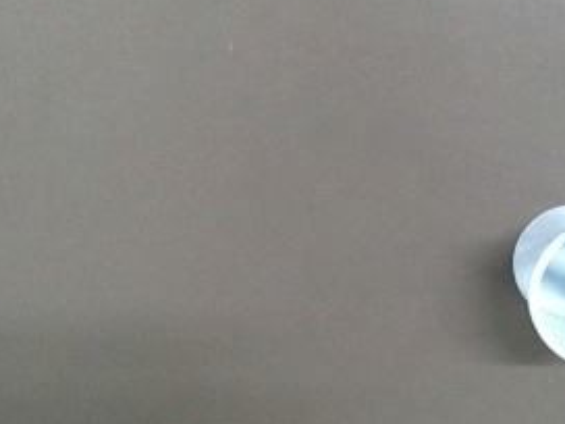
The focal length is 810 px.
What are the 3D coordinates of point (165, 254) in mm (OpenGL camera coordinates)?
(-83, -30, -582)

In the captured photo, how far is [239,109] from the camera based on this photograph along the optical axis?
1.842ft

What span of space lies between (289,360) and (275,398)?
0.100ft

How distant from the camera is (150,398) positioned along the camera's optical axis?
0.600 meters

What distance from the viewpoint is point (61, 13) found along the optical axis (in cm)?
56.7

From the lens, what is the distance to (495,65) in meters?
0.537

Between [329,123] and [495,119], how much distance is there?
0.114 m

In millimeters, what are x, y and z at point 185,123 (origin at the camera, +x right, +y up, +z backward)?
(-67, 62, -567)

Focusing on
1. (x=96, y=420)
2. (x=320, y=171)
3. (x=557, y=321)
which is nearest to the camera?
(x=557, y=321)

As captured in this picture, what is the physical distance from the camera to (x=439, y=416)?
22.68 inches

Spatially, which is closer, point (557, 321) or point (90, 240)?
point (557, 321)

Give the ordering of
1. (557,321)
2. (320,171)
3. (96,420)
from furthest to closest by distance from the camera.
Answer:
(96,420) > (320,171) > (557,321)

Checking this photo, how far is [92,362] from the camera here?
23.65 inches

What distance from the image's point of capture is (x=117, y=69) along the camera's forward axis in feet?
1.862

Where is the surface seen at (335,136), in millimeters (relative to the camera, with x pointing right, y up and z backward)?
(37, 53, -556)

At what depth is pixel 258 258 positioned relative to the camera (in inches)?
22.64

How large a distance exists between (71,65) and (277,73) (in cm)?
14.5

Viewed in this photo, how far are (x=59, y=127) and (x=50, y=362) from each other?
17.3cm

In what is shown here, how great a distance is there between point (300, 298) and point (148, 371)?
0.125 m

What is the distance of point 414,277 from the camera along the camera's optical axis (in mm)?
563

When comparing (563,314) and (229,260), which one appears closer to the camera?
(563,314)

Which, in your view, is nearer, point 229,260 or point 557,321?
point 557,321

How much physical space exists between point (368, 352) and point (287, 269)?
0.273 feet
